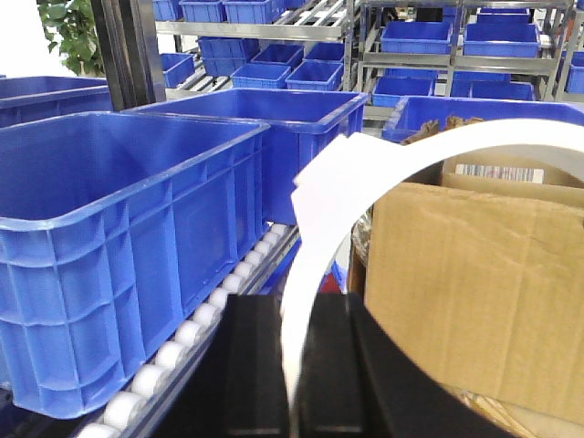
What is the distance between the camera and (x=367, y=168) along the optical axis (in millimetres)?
115

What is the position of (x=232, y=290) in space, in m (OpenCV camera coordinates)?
(-0.072, 0.110, 0.563)

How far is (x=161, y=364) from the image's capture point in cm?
42.8

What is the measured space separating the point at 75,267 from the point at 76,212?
0.041 m

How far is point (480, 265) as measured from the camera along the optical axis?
0.322 meters

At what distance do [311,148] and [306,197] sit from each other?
0.550m

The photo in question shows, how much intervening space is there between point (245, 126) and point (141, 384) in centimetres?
37.0

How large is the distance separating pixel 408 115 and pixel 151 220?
2.332ft

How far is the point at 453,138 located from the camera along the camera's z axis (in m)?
0.109

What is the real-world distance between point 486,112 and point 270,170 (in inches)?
20.29

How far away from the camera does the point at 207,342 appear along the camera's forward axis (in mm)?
492

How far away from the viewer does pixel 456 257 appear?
1.073 feet

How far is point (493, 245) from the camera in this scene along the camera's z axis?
1.032 ft

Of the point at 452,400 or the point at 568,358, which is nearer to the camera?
the point at 452,400

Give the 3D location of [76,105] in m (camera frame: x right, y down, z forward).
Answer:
(-0.440, -0.202, 0.932)

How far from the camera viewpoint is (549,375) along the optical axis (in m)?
0.322

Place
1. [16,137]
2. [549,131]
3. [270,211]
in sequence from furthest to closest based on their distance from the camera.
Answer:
[270,211] > [16,137] > [549,131]

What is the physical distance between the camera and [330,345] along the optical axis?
9.3 cm

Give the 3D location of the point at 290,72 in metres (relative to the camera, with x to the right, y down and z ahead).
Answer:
(0.005, -0.867, 2.971)

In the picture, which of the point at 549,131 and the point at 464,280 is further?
the point at 464,280

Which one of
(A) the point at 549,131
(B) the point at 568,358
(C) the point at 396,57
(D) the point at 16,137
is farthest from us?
(C) the point at 396,57

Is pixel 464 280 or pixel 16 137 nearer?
pixel 464 280

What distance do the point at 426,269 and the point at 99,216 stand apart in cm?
24.6
